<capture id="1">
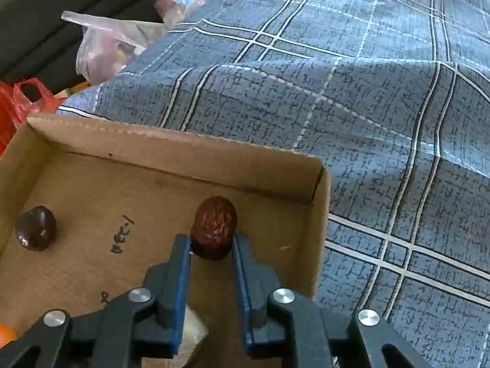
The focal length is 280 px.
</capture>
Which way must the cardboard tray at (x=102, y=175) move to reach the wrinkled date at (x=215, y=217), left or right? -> Right
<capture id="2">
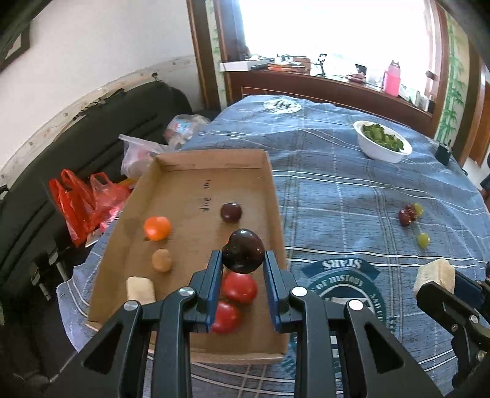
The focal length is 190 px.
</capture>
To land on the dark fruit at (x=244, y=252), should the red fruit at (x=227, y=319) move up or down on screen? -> Up
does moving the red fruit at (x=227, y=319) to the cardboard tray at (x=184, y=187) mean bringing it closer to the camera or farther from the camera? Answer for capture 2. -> Farther
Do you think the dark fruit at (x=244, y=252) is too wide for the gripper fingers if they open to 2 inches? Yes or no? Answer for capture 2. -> No
